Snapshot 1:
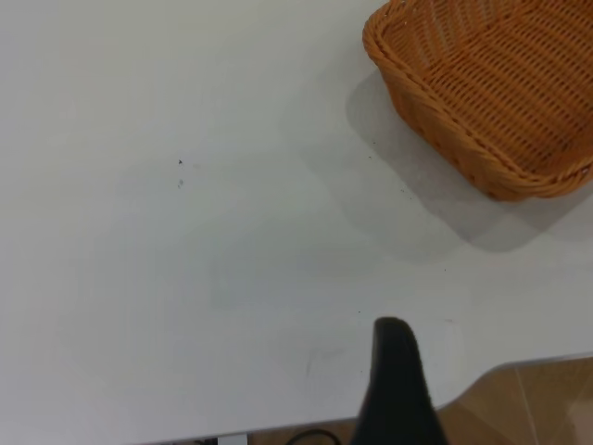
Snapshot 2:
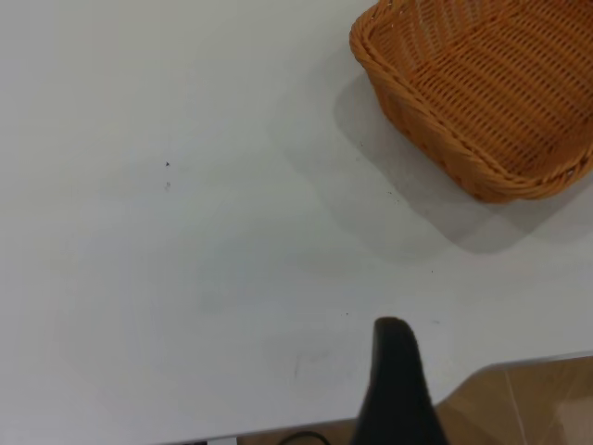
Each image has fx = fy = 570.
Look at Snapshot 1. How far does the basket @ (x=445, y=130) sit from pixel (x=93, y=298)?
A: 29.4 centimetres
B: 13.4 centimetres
A: 29.4 centimetres
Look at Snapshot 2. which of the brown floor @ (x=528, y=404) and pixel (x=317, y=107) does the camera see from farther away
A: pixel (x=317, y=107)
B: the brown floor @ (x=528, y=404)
B: the brown floor @ (x=528, y=404)
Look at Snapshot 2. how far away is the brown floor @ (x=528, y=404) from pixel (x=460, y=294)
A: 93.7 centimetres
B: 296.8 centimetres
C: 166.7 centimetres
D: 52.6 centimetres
A: 93.7 centimetres
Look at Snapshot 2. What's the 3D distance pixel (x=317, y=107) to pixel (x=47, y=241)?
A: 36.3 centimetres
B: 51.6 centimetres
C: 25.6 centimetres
C: 25.6 centimetres
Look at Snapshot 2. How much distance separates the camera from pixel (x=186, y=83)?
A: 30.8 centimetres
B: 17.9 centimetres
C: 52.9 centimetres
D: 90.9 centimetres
C: 52.9 centimetres
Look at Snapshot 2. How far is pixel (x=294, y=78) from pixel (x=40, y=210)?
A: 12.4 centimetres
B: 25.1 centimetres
B: 25.1 centimetres
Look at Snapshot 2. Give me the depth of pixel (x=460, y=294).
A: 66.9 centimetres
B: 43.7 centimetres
B: 43.7 centimetres
